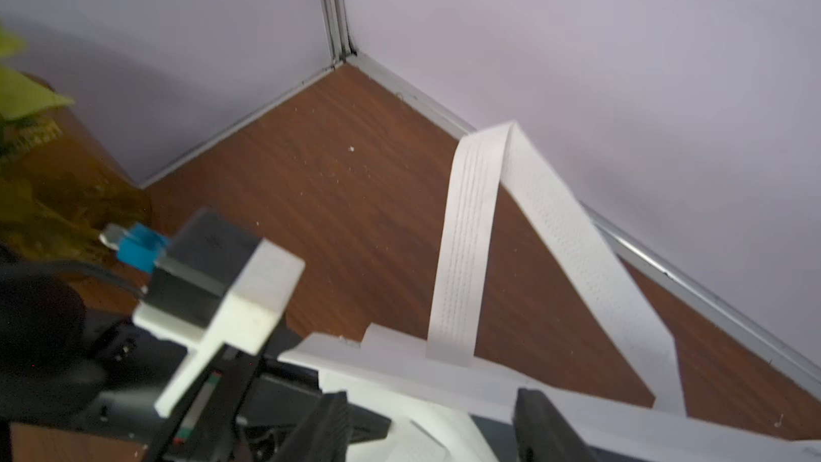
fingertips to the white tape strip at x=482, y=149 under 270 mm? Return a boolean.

true

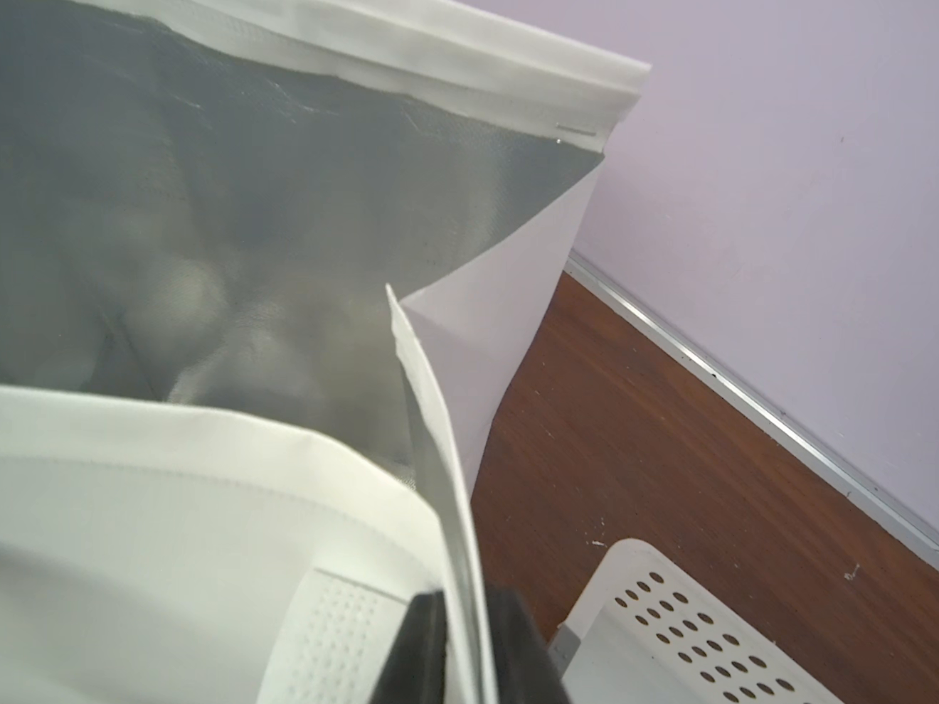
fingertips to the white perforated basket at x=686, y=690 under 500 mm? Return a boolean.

true

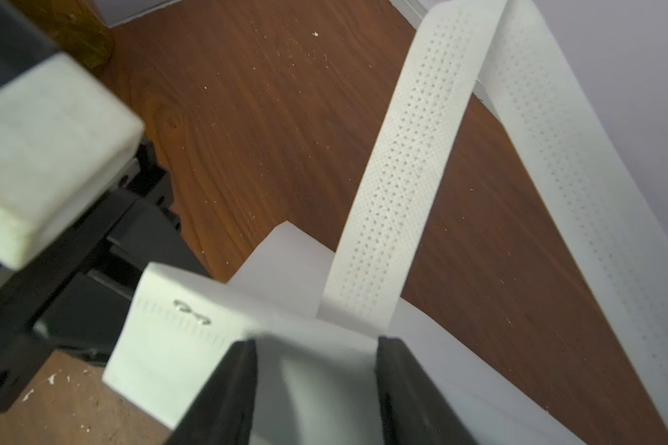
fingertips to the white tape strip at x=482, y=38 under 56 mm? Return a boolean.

false

